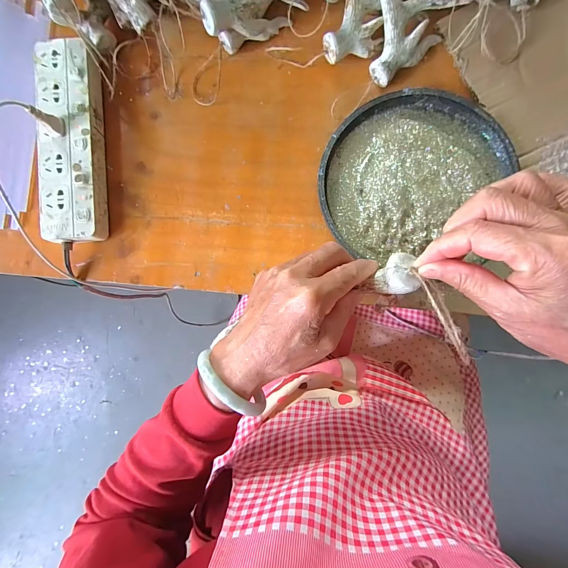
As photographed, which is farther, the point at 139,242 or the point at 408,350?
the point at 408,350

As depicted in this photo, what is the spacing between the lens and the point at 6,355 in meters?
1.036

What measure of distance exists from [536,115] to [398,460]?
1.419 feet

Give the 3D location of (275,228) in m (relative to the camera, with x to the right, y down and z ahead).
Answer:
(-0.010, -0.071, 0.383)

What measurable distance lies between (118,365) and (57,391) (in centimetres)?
22.4

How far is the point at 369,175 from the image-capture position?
1.230ft

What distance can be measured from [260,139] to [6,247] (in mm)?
363

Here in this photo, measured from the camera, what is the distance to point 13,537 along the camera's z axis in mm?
1012

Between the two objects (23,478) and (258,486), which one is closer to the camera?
(258,486)

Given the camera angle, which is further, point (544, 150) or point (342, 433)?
point (544, 150)

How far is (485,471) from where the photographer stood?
42.4 cm

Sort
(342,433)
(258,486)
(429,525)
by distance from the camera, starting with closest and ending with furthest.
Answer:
(429,525) < (258,486) < (342,433)

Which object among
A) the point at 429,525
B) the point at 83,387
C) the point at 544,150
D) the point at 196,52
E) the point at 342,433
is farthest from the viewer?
the point at 83,387

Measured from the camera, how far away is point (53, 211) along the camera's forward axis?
1.188 ft

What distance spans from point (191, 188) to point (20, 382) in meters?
1.079

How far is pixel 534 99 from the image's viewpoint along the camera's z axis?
0.368m

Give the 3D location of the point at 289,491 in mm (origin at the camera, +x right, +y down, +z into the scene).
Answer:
(4, 154, 222)

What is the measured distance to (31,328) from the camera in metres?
1.018

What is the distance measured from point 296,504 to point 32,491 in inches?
51.68

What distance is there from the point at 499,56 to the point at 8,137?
0.625m

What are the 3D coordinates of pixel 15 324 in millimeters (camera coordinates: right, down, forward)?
(-921, 141, 1026)

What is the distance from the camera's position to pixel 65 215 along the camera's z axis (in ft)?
1.189

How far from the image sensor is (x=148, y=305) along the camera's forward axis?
988 millimetres
